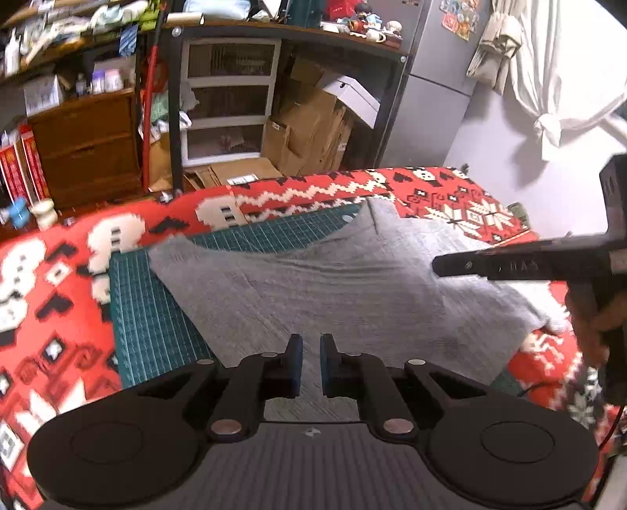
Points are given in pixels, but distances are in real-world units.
The spot at (95, 252) is how far from the spot at (312, 146)?
Around 117.0 cm.

Identify the one closer to the camera: the spot at (95, 252) or the spot at (312, 146).
The spot at (95, 252).

Distance from camera to the spot at (159, 244): does it exceed 41 cm? True or false?
False.

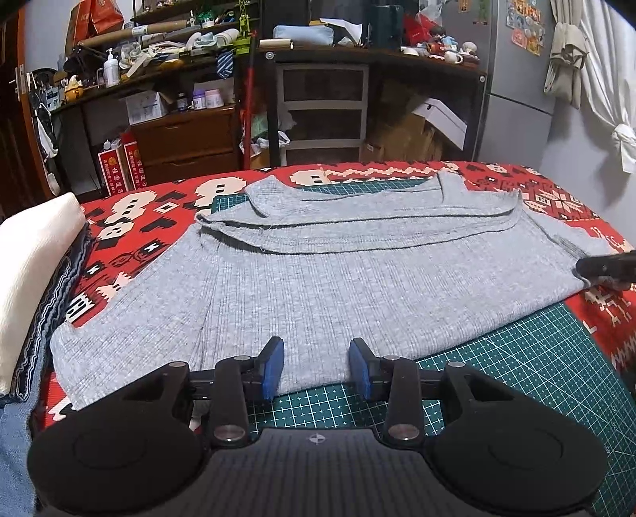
The spot at (437, 312) is how far from the spot at (243, 137)?
Around 124.7 cm.

Identify the one closer to the camera: the spot at (243, 137) or the spot at (520, 280).
The spot at (520, 280).

Distance from camera to the spot at (282, 105): does it exceed 300 cm? True or false?
False.

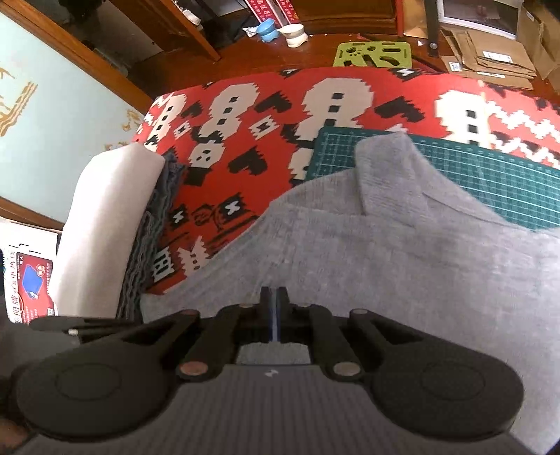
The spot at (337, 352) is how far from the spot at (127, 305)?
Around 24.1 cm.

Identify the one closer to the camera: the spot at (253, 113) or the spot at (166, 70).
The spot at (253, 113).

Distance from camera to the spot at (127, 305): does it exceed 50 cm? True or false?
False.

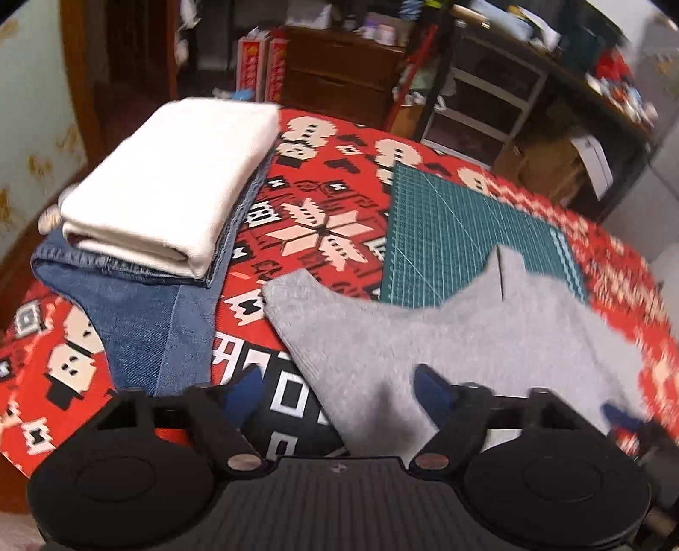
The spot at (470, 117) is how far from the spot at (186, 54)?
Around 140.9 cm.

Identify the one closer to the camera: the spot at (449, 95) or the spot at (288, 408).
The spot at (288, 408).

Distance from camera to the spot at (333, 244): does it exceed 20 cm? True or false?
True.

